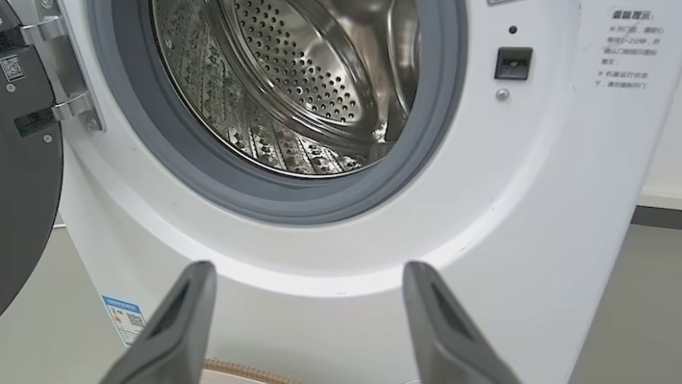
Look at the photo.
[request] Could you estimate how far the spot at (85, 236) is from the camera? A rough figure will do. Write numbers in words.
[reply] Fifty-nine centimetres.
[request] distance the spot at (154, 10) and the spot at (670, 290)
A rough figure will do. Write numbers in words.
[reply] Ninety centimetres.
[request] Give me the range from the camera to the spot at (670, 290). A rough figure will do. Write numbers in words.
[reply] Eighty-three centimetres.
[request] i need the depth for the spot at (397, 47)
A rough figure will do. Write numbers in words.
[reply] Seventy-six centimetres.
